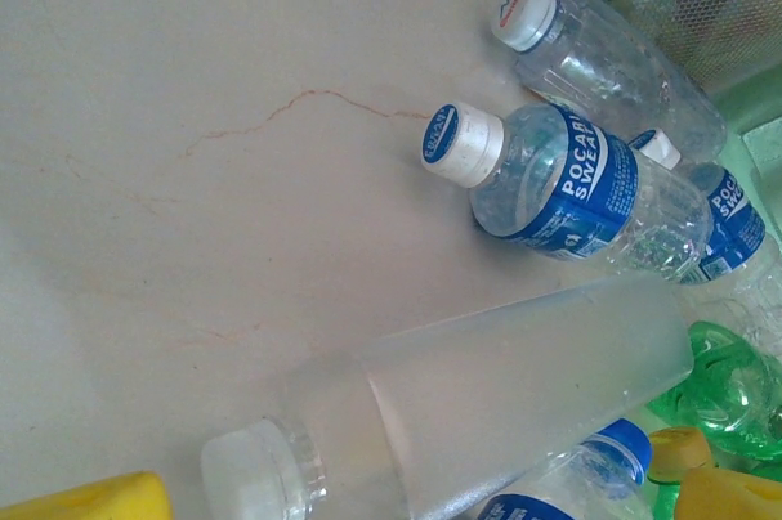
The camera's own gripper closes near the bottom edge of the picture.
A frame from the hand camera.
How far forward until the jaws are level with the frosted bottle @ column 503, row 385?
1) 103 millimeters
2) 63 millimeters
2)
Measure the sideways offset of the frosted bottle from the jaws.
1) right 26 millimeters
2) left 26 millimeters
1)
